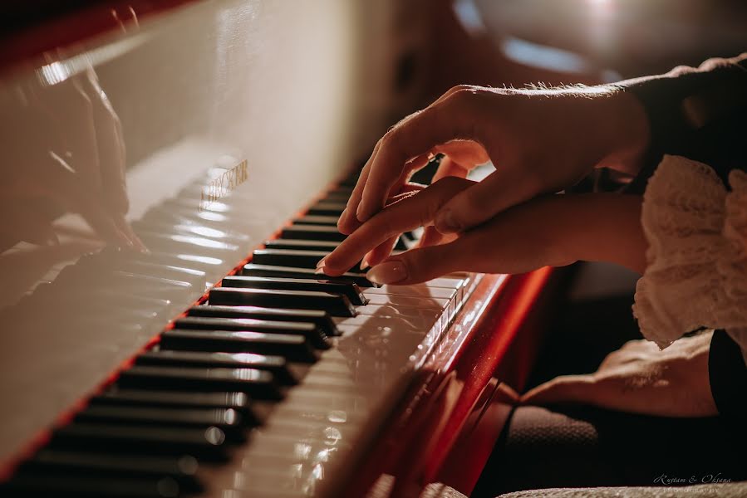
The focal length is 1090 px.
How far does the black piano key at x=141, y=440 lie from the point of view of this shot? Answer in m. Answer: 0.528 m
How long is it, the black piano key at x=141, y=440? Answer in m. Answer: 0.085 m
